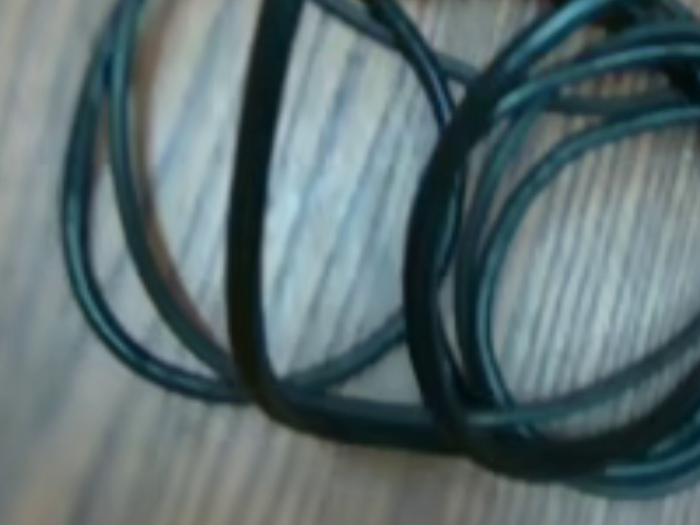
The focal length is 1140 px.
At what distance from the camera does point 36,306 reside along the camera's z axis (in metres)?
0.25

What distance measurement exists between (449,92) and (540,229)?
0.04 metres

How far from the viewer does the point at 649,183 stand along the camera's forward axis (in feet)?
0.80

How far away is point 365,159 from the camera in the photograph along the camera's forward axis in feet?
0.81

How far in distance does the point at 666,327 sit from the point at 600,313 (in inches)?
0.58

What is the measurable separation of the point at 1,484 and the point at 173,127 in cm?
7.8

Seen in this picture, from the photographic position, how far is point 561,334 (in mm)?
241

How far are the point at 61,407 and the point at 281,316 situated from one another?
0.152 feet

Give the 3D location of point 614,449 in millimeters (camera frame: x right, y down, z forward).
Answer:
(52, 37, 223)

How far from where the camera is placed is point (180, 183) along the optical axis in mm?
250

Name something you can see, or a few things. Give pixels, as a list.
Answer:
- cables [477, 159]

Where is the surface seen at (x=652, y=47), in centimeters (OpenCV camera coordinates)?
(6.2, -4.4, 22.6)

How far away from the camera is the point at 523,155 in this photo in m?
0.24

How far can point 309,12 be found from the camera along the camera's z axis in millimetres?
252

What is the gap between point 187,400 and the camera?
245mm
